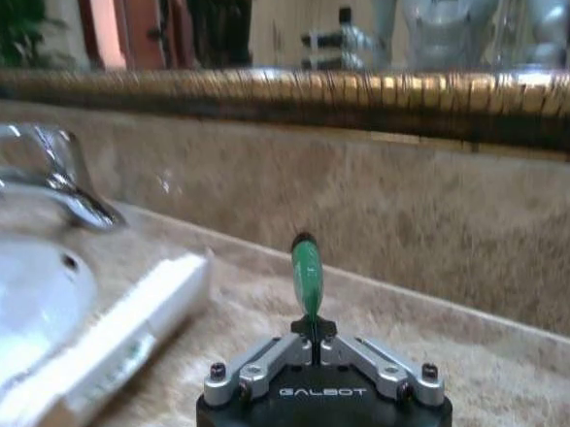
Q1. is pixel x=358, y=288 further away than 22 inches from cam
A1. no

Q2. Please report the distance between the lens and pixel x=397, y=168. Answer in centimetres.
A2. Pixel x=397, y=168 sits about 33.3 centimetres away.

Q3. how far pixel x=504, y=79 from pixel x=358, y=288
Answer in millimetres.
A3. I'd say 208 millimetres.

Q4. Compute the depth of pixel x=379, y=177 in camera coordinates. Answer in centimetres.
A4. The camera is 34.4 centimetres from pixel x=379, y=177.

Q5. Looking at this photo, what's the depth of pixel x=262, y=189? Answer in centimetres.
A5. Its depth is about 42.6 centimetres.

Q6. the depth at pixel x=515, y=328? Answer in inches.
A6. The camera is 11.8 inches from pixel x=515, y=328.

